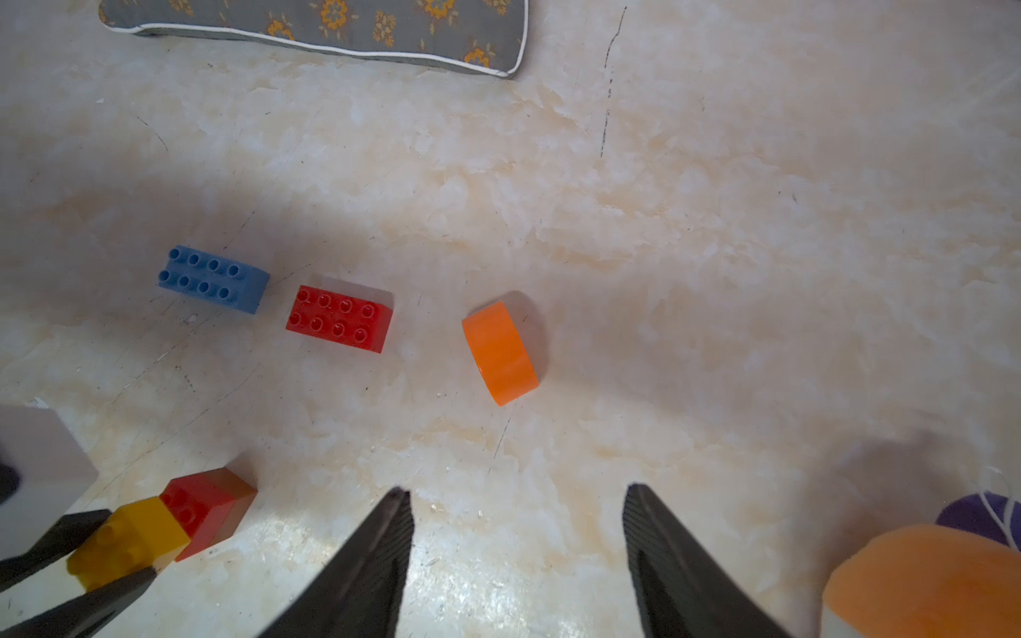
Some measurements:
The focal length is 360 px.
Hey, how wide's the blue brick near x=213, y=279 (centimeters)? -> I'd put it at 3.1 cm.
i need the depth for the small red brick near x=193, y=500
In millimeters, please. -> Depth: 211 mm.
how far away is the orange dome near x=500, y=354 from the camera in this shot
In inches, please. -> Maybe 9.1 in.
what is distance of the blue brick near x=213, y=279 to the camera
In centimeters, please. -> The camera is 26.3 cm from the blue brick near x=213, y=279.
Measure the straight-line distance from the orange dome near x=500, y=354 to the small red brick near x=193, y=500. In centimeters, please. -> About 19.9 cm, straight-line.
